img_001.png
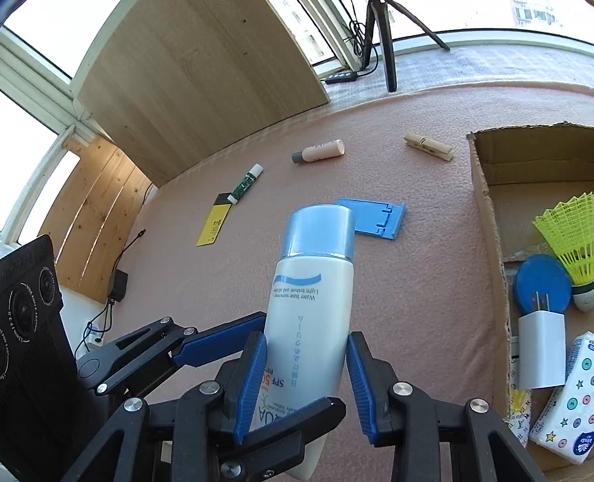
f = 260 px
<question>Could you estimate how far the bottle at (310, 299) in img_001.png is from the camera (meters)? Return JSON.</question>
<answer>{"answer_m": 0.111}</answer>
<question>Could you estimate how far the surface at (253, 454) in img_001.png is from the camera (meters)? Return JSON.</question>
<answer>{"answer_m": 0.062}</answer>
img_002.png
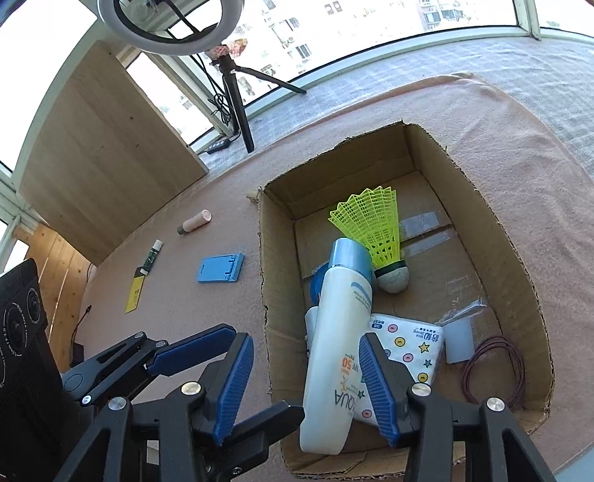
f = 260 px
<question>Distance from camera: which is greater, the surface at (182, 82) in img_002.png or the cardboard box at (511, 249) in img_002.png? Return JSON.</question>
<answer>{"answer": "surface at (182, 82) in img_002.png"}</answer>
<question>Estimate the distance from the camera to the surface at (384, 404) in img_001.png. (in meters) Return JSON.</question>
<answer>{"answer_m": 0.065}</answer>
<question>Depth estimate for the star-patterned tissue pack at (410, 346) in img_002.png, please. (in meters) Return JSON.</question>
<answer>{"answer_m": 0.145}</answer>
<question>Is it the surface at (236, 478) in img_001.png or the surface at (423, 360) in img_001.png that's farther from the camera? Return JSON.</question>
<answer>{"answer": "surface at (423, 360) in img_001.png"}</answer>
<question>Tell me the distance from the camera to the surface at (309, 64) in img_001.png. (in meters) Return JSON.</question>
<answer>{"answer_m": 0.369}</answer>
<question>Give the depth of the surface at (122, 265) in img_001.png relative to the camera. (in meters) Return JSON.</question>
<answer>{"answer_m": 0.594}</answer>
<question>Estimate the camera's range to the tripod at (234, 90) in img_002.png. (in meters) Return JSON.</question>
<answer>{"answer_m": 0.414}</answer>
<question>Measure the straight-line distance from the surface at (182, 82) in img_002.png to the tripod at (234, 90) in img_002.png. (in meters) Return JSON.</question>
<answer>{"answer_m": 0.138}</answer>
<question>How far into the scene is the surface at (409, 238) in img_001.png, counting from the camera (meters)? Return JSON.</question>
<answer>{"answer_m": 0.217}</answer>
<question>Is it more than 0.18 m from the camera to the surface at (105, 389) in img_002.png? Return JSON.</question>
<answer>{"answer": false}</answer>
